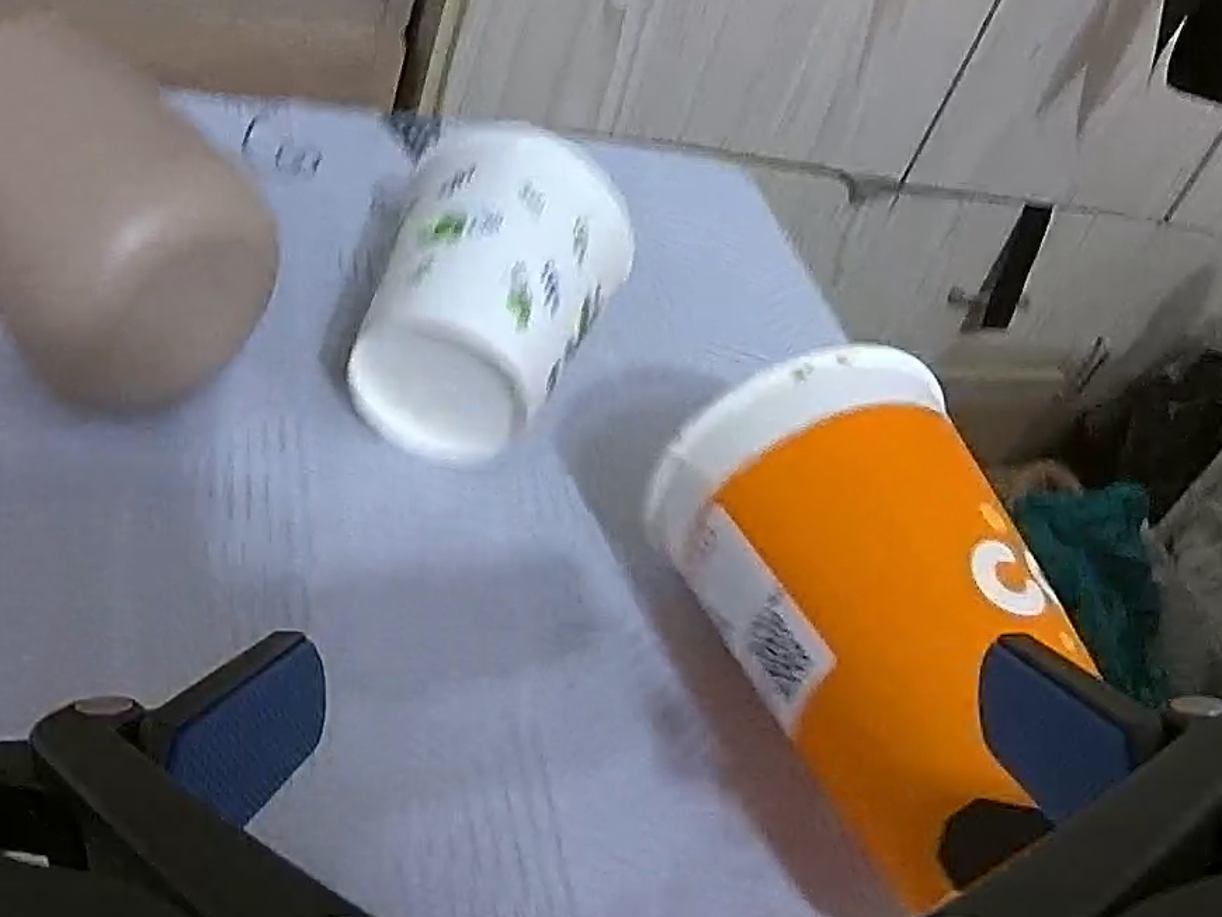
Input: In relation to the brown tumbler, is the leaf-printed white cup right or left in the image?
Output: right
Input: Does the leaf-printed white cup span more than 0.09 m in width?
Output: no
